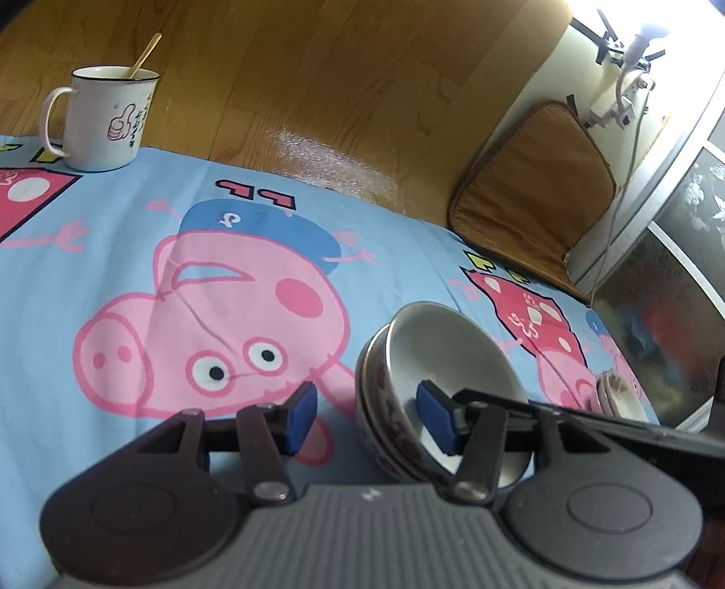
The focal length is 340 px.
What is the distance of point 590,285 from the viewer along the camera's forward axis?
710 millimetres

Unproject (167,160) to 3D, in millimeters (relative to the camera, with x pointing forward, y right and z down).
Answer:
(265, -200, -148)

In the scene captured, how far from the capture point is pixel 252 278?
0.680 feet

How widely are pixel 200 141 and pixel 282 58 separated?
135mm

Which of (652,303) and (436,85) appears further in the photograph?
(652,303)

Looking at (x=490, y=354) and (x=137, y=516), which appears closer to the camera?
(x=137, y=516)

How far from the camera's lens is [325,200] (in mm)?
352

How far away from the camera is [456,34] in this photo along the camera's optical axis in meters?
0.31

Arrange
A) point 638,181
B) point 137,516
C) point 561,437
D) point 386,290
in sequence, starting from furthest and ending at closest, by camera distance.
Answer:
point 638,181 > point 386,290 > point 561,437 > point 137,516

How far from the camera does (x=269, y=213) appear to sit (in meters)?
0.28

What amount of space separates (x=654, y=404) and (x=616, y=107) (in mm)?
619

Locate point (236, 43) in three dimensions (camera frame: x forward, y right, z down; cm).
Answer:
(26.6, -15.1, -30.0)

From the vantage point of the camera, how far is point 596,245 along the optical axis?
2.204 ft

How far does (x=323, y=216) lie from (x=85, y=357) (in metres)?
0.25

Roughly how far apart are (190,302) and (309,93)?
0.31m

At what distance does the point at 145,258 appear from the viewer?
0.17 meters

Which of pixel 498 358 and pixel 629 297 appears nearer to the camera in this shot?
pixel 498 358

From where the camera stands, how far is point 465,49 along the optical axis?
0.33m

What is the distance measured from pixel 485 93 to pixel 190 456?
1.676 feet

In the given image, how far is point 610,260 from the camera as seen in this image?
66.3 cm

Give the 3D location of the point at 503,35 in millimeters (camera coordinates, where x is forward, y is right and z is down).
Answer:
(313, 178, -370)

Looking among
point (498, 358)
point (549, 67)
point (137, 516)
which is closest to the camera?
point (137, 516)

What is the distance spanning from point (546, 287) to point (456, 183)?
23.3 cm
